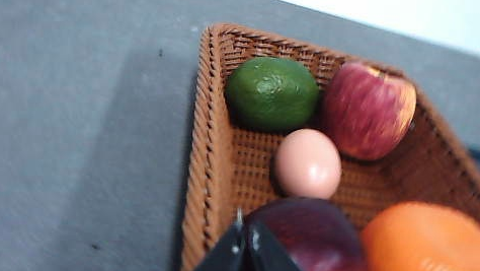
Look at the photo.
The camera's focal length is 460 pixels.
* **closer one (the egg, the dark red apple-like fruit at <370, 104>):** egg
* **grip width for the dark red apple-like fruit at <370, 104> (centimetres):** 6.8
* **depth at the basket (centimetres):** 34.1
